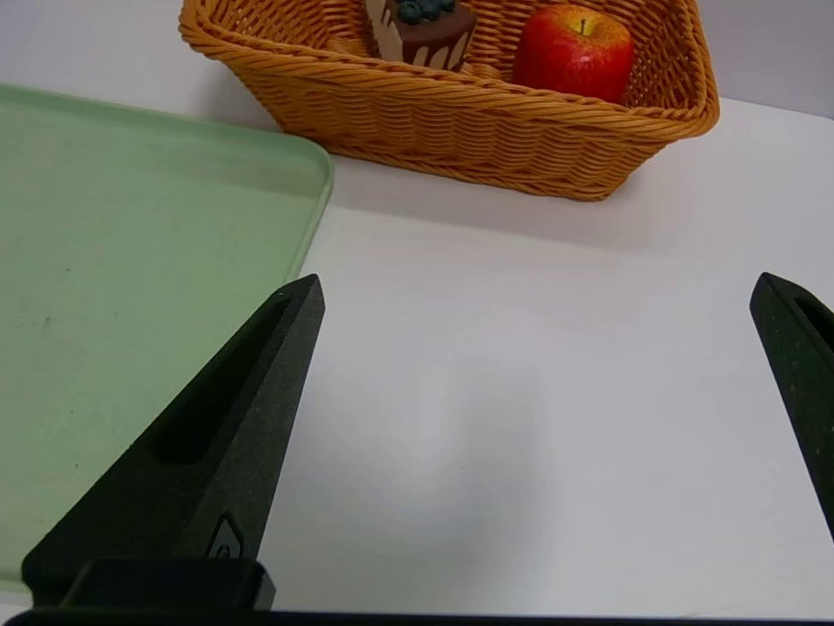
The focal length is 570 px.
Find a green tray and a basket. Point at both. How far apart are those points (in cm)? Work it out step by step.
Green tray: at (129, 231), depth ~ 30.8 cm
Basket: at (460, 124), depth ~ 32.1 cm
Gap across the image ~ 19.2 cm
Depth gap = 32.1 - 30.8 = 1.3 cm
Straight-line distance = sqrt(gap across the image**2 + depth gap**2) = sqrt(19.2**2 + 1.3**2) = 19.2 cm
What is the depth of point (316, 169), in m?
0.35
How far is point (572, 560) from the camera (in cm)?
23.9
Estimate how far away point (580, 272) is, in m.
0.34
